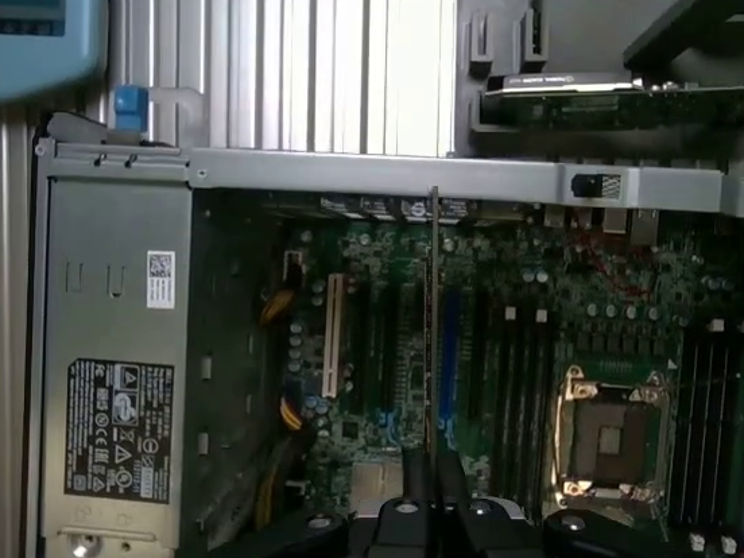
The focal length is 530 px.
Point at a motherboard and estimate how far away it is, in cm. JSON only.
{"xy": [593, 328], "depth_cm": 36.9}
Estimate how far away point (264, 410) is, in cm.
36.2
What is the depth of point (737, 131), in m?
0.371
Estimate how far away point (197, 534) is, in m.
0.264
